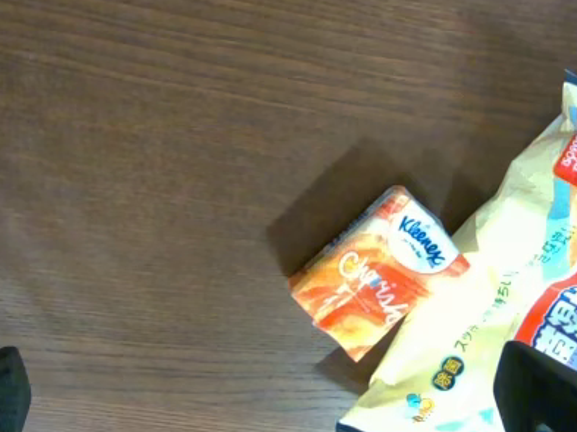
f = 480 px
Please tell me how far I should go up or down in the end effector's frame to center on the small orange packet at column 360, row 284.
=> down: 6.3 cm
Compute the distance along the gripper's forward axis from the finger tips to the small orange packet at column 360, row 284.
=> roughly 11.6 cm
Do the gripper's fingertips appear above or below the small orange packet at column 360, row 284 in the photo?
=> below
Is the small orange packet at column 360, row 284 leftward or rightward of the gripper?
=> right
